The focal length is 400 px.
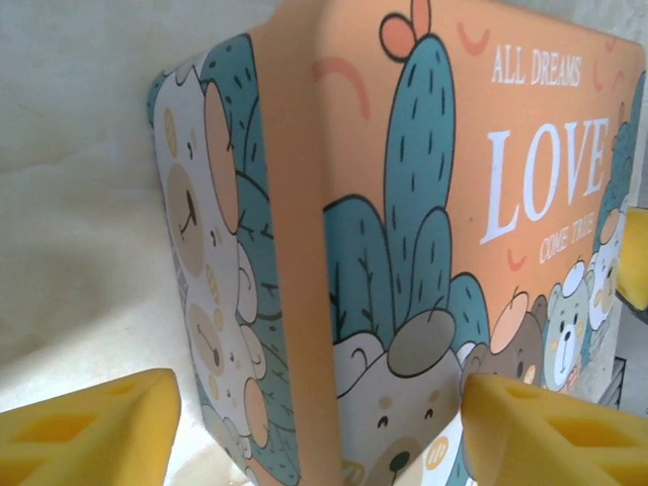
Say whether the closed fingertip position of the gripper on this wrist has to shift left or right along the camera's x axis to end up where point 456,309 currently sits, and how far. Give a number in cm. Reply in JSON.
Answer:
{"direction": "right", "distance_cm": 3.0}

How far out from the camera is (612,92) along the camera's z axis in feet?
0.430

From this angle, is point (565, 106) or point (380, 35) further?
point (565, 106)

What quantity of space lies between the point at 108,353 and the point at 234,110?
3.17 inches

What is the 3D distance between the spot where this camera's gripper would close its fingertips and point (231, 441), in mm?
40

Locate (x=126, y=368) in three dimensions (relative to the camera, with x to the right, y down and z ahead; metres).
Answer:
(-0.055, 0.035, 0.115)

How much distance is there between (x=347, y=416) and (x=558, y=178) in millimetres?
92

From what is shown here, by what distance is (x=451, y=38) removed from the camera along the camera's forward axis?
0.069 meters

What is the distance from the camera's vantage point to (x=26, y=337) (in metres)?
0.097

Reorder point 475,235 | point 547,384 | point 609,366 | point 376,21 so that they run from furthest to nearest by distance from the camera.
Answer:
point 609,366 > point 547,384 > point 475,235 > point 376,21

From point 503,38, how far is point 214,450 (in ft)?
0.488

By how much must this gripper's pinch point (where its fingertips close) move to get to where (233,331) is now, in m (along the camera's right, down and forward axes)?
(-0.021, -0.014, 0.000)

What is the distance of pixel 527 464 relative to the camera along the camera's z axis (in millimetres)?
67

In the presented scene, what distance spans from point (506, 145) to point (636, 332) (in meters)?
0.669

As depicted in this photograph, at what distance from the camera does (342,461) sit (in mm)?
70

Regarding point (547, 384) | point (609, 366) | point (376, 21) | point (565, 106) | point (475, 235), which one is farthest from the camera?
point (609, 366)

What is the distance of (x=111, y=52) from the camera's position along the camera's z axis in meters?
0.099

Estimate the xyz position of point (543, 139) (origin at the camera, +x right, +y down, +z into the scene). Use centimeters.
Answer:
(5.8, -2.8, 10.2)

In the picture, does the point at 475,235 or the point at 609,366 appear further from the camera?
the point at 609,366

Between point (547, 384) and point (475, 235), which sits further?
point (547, 384)

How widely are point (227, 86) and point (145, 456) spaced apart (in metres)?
0.072

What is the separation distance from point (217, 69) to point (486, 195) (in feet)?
0.201

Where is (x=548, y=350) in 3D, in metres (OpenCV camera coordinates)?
(0.078, 0.035, 0.133)

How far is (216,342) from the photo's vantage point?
105 mm

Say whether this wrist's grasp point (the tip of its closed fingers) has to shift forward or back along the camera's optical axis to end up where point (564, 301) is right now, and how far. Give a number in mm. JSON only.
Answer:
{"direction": "forward", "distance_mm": 43}

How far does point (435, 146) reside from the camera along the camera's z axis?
0.072 meters

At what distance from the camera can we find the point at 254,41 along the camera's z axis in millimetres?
62
